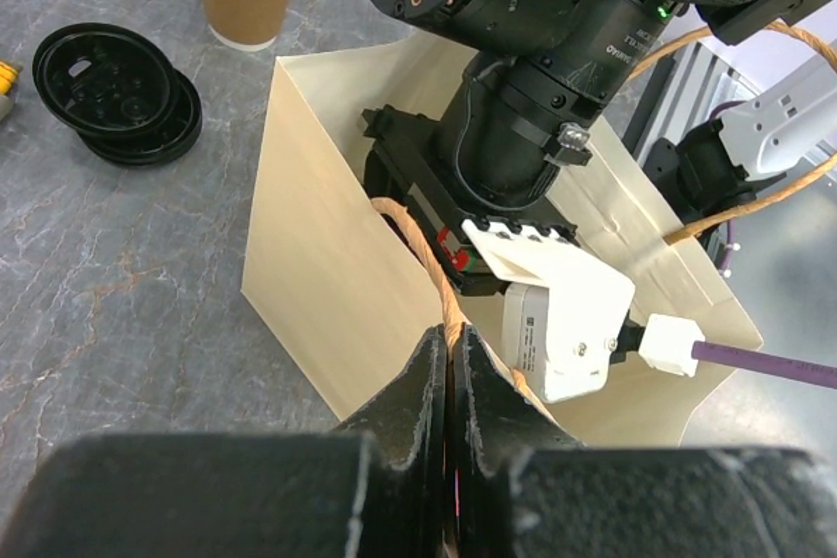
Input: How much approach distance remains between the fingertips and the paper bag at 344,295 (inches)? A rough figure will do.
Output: approx. 3 inches
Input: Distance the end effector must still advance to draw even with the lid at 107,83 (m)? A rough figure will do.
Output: approx. 0.29 meters
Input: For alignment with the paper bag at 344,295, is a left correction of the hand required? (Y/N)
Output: Y
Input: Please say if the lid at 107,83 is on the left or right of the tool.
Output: left
